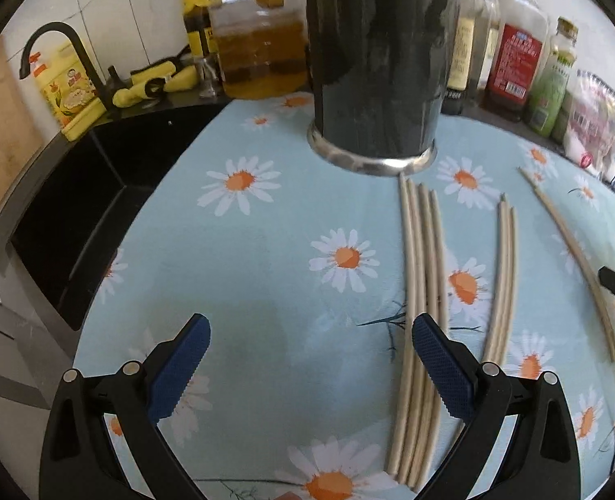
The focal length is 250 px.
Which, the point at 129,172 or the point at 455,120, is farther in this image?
the point at 129,172

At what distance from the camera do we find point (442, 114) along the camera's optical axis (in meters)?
0.228

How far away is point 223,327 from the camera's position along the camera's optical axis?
0.127m

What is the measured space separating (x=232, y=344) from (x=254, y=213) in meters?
0.087

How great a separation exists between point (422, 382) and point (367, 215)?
0.106 metres

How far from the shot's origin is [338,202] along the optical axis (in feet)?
0.547

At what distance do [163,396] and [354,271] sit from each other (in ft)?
0.371

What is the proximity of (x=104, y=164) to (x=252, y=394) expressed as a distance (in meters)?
0.592

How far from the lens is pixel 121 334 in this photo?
124 mm

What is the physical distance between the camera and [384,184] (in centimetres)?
17.3

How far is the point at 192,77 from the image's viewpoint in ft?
1.026

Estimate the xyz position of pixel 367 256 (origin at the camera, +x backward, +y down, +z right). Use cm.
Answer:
(-14.4, 0.4, 3.5)

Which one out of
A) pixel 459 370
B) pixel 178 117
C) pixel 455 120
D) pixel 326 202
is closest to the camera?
pixel 459 370

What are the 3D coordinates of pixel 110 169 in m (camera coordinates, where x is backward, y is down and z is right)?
(-0.430, -0.183, -0.459)

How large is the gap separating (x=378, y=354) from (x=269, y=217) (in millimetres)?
107

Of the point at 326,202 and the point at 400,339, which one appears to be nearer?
the point at 400,339

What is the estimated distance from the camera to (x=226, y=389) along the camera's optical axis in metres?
0.110

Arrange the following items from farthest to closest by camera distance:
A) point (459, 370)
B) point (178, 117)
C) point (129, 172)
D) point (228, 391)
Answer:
point (129, 172) → point (178, 117) → point (228, 391) → point (459, 370)

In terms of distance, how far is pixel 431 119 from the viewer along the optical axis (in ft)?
0.483

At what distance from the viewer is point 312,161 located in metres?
0.190

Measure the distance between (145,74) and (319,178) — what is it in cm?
46.5

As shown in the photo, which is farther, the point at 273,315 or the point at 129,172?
the point at 129,172

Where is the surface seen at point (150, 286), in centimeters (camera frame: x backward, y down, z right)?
(-14.1, 2.5, -10.3)
